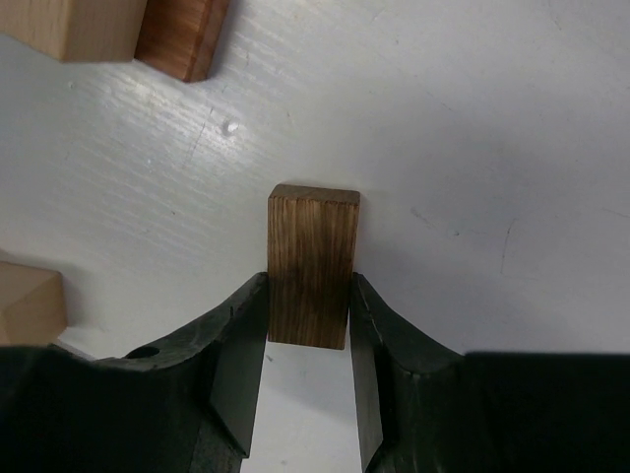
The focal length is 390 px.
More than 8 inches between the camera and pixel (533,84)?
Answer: no
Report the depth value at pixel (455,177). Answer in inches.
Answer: approx. 5.1 inches
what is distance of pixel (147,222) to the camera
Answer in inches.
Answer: approx. 5.8 inches
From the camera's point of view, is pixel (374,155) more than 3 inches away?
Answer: yes
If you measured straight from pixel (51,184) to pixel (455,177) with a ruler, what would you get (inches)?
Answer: approx. 5.8 inches
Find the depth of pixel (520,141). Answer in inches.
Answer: approx. 4.9 inches
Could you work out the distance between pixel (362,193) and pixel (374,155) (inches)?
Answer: approx. 0.6 inches
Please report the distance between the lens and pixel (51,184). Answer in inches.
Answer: approx. 5.7 inches
